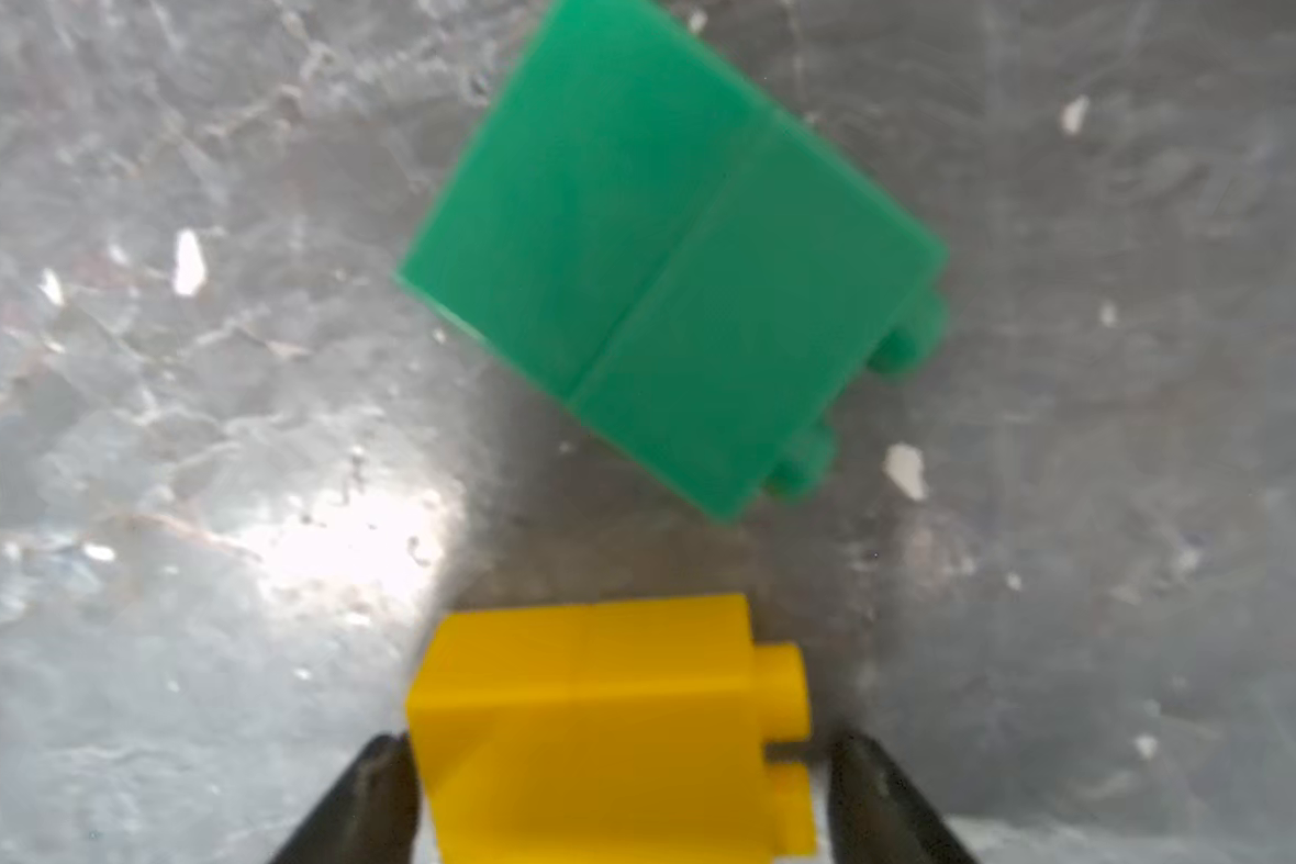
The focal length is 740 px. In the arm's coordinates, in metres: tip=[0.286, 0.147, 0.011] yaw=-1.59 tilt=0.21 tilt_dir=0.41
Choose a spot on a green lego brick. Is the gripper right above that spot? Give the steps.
Green lego brick: at (658, 244)
Spot straight below the gripper: (634, 768)
Gap right in the picture: about 0.003 m
Gap up in the picture: about 0.065 m
Picture right, in the arm's axes = (cos(yaw), sin(yaw)) = (cos(-1.59), sin(-1.59)) = (-0.019, -1.000)
Picture up, in the arm's axes = (-sin(yaw), cos(yaw)) = (1.000, -0.019)
Move = gap right * picture right + gap up * picture up = 0.003 * (-0.019, -1.000) + 0.065 * (1.000, -0.019) = (0.065, -0.004) m
Target = tip + move = (0.286, 0.147) + (0.065, -0.004) = (0.351, 0.143) m
Distance to move = sqrt(0.065^2 + (-0.004)^2) = 0.065 m
Lined up (within 0.02 m)? 0.065 >= 0.02, so no
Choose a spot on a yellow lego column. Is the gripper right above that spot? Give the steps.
Yellow lego column: at (599, 719)
Spot straight below the gripper: (634, 768)
Gap right in the picture: about -0.003 m
Gap up in the picture: about 0.016 m
Picture right, in the arm's axes = (cos(yaw), sin(yaw)) = (cos(-1.59), sin(-1.59)) = (-0.019, -1.000)
Picture up, in the arm's axes = (-sin(yaw), cos(yaw)) = (1.000, -0.019)
Move = gap right * picture right + gap up * picture up = -0.003 * (-0.019, -1.000) + 0.016 * (1.000, -0.019) = (0.016, 0.003) m
Target = tip + move = (0.286, 0.147) + (0.016, 0.003) = (0.302, 0.150) m
Distance to move = sqrt(0.016^2 + 0.003^2) = 0.016 m
Lined up (within 0.02 m)? 0.016 < 0.02, so yes
